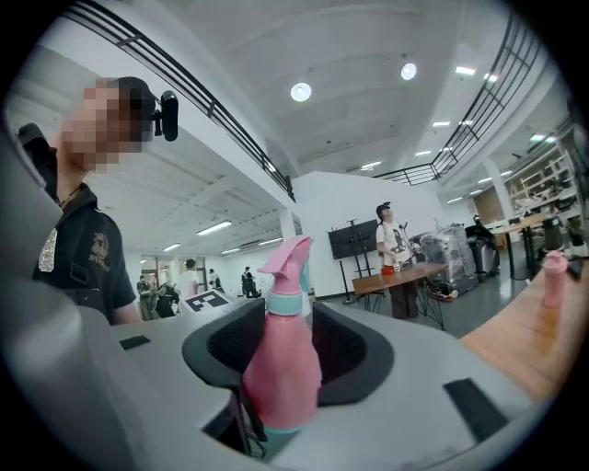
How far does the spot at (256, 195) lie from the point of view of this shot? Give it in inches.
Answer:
84.9 in
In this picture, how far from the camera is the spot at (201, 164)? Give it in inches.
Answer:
57.5 in
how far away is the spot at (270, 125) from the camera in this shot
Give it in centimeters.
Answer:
346.9 cm
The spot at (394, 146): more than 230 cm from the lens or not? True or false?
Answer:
True
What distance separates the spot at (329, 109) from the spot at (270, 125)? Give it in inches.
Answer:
72.3 in
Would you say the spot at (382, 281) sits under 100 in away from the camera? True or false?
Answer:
True
